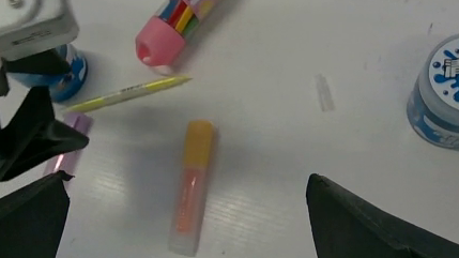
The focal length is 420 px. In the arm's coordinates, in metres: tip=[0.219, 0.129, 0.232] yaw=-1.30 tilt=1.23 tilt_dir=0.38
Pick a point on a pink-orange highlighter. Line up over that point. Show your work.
Pink-orange highlighter: at (186, 227)
Where the gripper would land: (275, 240)
Offset right in the image ≈ -0.074 m
Offset up in the image ≈ 0.011 m
Image right, in the arm's axes = (cos(yaw), sin(yaw)) = (cos(-1.30), sin(-1.30)) = (0.267, -0.964)
Image up, in the arm's axes = (-sin(yaw), cos(yaw)) = (0.964, 0.267)
Move = offset right · image right + offset up · image up = -0.074 · (0.267, -0.964) + 0.011 · (0.964, 0.267) = (-0.009, 0.074) m
New position = tip + move = (0.219, 0.129) + (-0.009, 0.074) = (0.210, 0.203) m
Length of the move = √((-0.009)² + 0.074²) = 0.075 m
Already lined up (within 0.02 m)? 0.075 ≥ 0.02, so no
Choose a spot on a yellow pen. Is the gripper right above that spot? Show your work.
Yellow pen: at (155, 86)
Where the gripper would land: (275, 240)
Offset right in the image ≈ -0.108 m
Offset up in the image ≈ 0.152 m
Image right, in the arm's axes = (cos(yaw), sin(yaw)) = (cos(-1.30), sin(-1.30)) = (0.267, -0.964)
Image up, in the arm's axes = (-sin(yaw), cos(yaw)) = (0.964, 0.267)
Move = offset right · image right + offset up · image up = -0.108 · (0.267, -0.964) + 0.152 · (0.964, 0.267) = (0.118, 0.145) m
New position = tip + move = (0.219, 0.129) + (0.118, 0.145) = (0.337, 0.274) m
Length of the move = √(0.118² + 0.145²) = 0.187 m
Lined up (within 0.02 m)? 0.187 ≥ 0.02, so no
